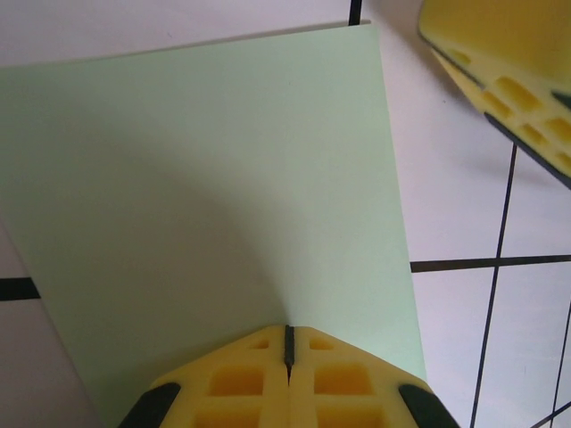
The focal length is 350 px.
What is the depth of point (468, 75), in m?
0.081
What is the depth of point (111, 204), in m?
0.068
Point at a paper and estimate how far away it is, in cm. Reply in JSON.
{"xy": [199, 196], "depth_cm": 7.8}
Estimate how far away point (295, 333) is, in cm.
8.5
